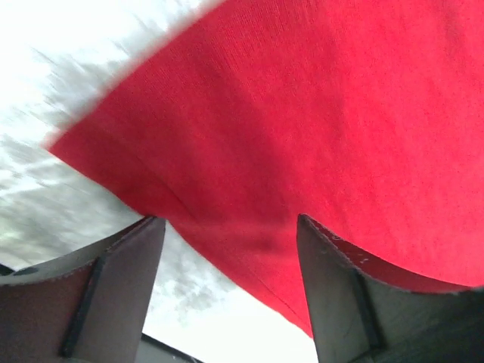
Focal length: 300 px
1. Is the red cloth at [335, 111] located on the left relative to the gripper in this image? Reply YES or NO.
NO.
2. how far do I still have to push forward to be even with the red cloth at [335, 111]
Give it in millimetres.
39 mm in the pointing direction.
